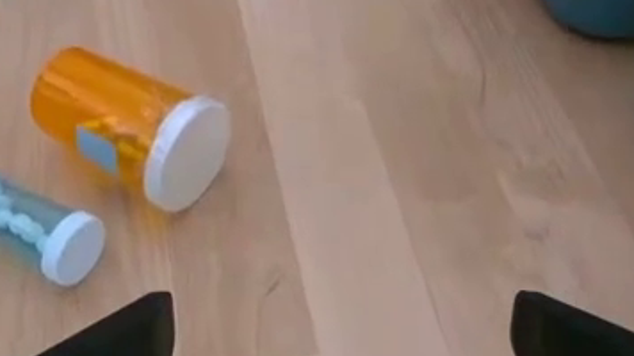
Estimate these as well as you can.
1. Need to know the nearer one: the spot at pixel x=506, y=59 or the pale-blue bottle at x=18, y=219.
The pale-blue bottle at x=18, y=219 is closer to the camera.
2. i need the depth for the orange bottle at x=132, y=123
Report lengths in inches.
Around 7.9 in.
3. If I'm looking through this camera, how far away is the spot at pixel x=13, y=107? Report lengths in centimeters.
Close to 24.8 cm.
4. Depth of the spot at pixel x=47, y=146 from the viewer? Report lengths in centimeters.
Maybe 23.9 cm.
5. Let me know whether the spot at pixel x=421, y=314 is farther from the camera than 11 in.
No.
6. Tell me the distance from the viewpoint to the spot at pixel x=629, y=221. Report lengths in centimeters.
The spot at pixel x=629, y=221 sits about 24.8 cm away.
